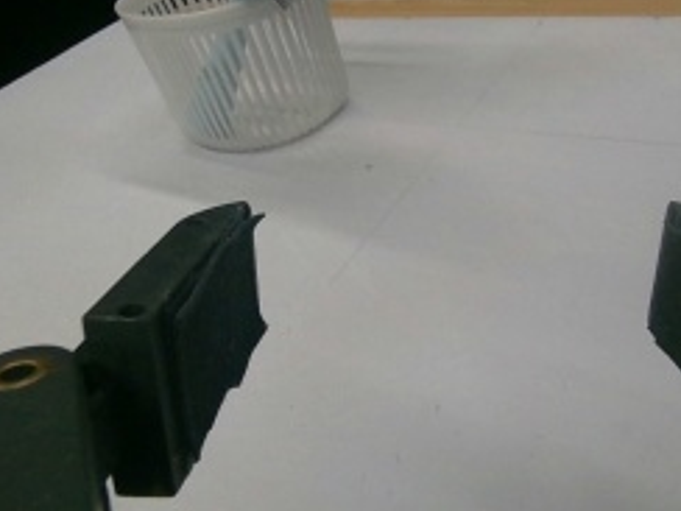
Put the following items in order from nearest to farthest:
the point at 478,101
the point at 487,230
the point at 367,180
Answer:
the point at 487,230
the point at 367,180
the point at 478,101

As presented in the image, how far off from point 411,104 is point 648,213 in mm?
175

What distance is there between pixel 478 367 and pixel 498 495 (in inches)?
1.92

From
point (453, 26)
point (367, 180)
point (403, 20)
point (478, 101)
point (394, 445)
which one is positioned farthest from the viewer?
point (403, 20)

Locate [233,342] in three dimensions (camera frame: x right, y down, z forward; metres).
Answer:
(-0.015, 0.012, 0.090)

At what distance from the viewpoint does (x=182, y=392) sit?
75 millimetres

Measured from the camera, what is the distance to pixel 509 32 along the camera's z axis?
425 mm

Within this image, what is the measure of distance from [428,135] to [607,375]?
0.618 ft

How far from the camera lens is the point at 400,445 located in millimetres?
208

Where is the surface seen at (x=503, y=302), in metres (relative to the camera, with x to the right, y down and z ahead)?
(0.066, 0.019, 0.239)

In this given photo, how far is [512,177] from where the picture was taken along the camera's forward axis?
0.974 feet

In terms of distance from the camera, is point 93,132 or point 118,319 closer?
point 118,319

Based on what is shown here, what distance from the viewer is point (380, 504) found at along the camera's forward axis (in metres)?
0.195

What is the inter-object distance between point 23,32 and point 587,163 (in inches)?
47.75

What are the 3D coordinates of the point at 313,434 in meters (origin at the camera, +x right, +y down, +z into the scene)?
(-0.009, 0.063, 0.222)

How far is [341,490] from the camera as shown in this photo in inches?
7.99

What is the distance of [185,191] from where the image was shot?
37.9 centimetres

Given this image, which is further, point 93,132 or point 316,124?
point 93,132

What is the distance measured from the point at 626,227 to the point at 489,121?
11.9 cm

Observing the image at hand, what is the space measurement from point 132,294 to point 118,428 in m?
0.016

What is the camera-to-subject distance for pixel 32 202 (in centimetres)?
42.5

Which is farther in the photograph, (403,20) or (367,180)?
(403,20)

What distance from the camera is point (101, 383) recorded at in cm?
7.4
